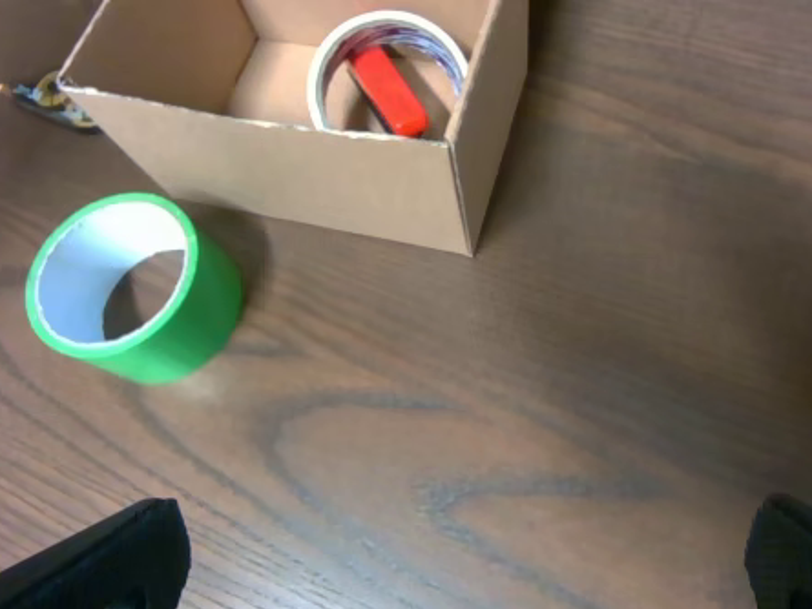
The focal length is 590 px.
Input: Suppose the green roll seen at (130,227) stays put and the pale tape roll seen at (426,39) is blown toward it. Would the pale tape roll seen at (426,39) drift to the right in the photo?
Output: No
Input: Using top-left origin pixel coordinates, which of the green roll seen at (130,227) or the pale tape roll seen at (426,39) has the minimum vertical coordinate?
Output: The pale tape roll
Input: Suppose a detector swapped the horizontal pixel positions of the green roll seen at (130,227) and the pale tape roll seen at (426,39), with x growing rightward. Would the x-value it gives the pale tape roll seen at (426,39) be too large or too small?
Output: Too small
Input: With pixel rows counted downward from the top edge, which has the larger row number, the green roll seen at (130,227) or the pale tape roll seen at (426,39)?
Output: The green roll
